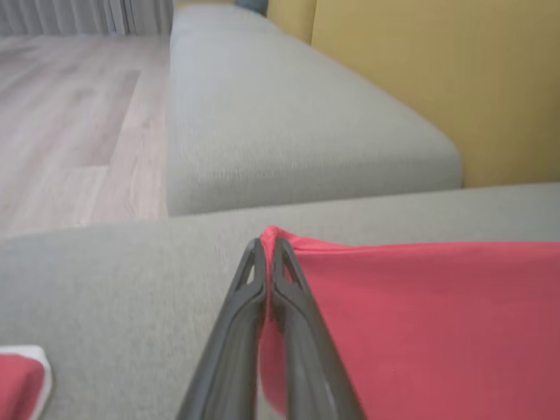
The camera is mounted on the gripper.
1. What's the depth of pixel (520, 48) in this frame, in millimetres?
501
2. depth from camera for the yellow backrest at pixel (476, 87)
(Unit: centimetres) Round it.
58
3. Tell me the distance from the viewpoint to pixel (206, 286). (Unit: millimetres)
224
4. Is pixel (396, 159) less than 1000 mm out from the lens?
yes
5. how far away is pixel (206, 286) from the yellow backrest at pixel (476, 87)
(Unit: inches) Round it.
26
